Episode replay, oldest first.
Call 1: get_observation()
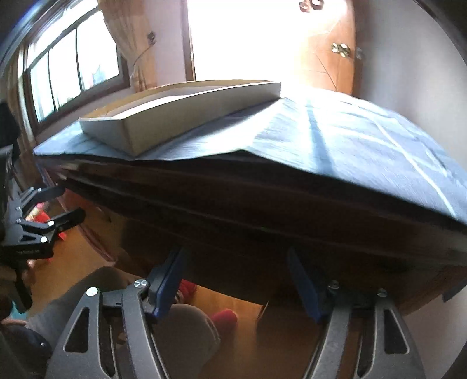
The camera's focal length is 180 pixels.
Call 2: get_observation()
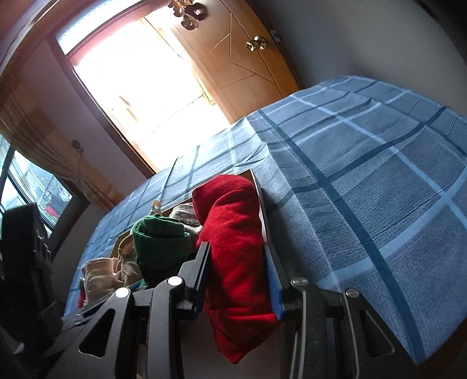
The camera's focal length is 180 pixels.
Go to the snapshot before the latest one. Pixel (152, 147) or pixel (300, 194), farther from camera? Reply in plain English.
That would be pixel (152, 147).
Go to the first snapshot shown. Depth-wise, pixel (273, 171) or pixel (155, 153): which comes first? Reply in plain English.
The nearer one is pixel (273, 171).
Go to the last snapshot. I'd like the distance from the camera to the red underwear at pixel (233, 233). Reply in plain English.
12.1 centimetres or so.
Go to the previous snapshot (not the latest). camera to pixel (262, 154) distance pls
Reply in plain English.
It's 7.8 centimetres away.
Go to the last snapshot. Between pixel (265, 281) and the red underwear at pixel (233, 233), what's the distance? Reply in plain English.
Estimated: 3.9 centimetres.
